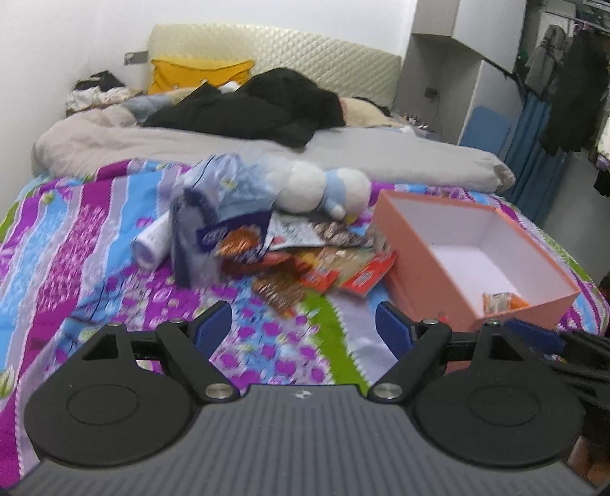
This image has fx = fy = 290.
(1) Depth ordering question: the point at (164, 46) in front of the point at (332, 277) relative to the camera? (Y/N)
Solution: N
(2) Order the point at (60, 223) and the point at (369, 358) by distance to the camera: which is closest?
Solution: the point at (369, 358)
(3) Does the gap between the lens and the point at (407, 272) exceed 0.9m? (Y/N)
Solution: N
